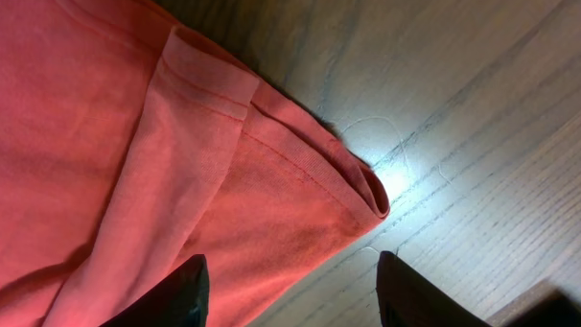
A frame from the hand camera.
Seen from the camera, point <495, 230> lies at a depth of 18.0 centimetres.
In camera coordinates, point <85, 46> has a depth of 12.6 centimetres.
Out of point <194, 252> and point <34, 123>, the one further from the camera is point <194, 252>.
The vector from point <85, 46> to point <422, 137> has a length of 15.4 centimetres.
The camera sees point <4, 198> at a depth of 15.4 centimetres.
